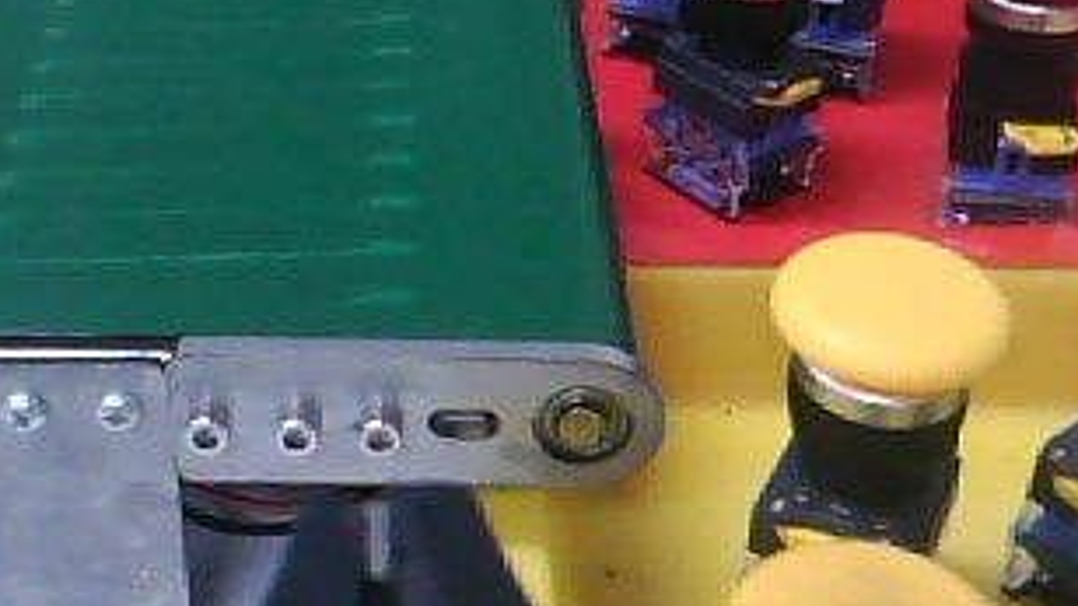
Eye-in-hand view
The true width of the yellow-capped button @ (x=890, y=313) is 3.6 cm.
